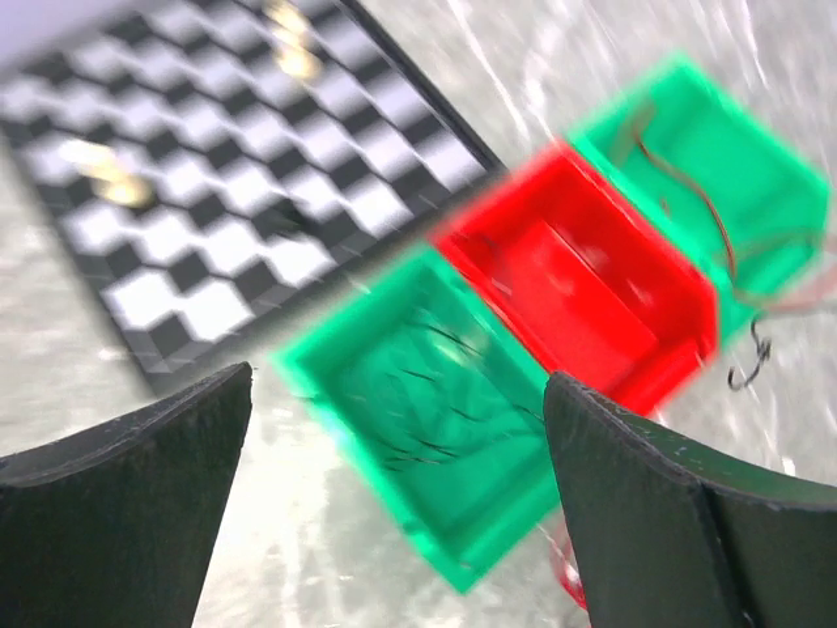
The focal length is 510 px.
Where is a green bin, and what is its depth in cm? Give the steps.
Pixel: (343, 314)
Edge pixels: (355, 299), (532, 528)
Size in the image = √((532 − 355)² + (528 − 299)²) = 289 px
Physical size ≈ 17.9 cm
Depth = focal length × physical size / size in the image = 510 × 17.9 / 289 = 31.6 cm
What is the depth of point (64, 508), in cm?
7.1
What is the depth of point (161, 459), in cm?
9.7
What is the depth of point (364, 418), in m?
0.366
